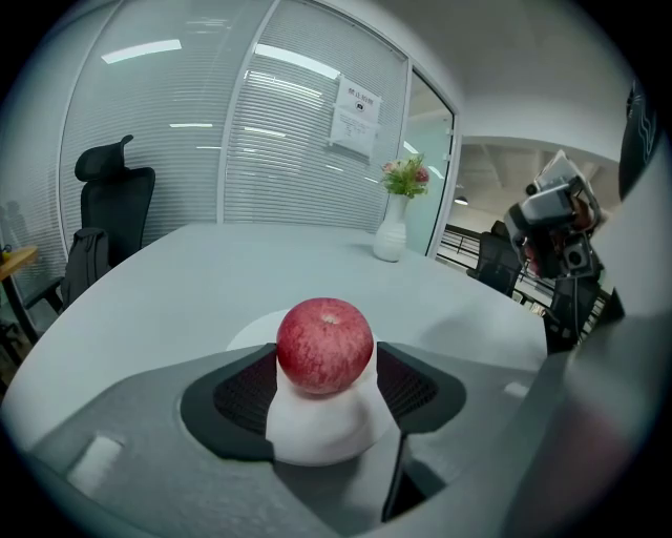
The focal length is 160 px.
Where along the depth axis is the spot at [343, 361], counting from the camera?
Close to 8.0 centimetres.
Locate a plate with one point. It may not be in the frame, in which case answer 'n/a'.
[249, 332]
